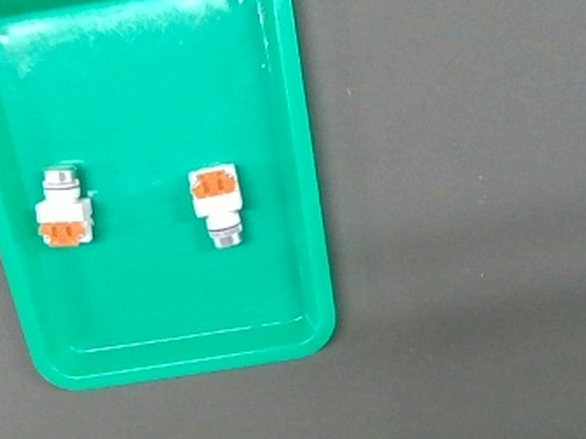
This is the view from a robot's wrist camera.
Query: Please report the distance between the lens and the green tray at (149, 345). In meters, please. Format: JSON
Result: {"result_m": 0.60}
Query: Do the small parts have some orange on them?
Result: Yes, they do.
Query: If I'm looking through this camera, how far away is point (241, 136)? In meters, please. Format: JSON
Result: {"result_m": 0.56}
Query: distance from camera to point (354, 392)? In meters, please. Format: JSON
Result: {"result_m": 0.61}
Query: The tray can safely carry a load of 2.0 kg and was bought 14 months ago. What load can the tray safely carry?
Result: 2.0 kg
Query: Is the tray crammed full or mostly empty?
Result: The tray is mostly empty.
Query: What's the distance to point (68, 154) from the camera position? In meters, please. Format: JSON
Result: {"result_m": 0.56}
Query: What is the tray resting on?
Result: The tray is resting on a plain dark grey surface.
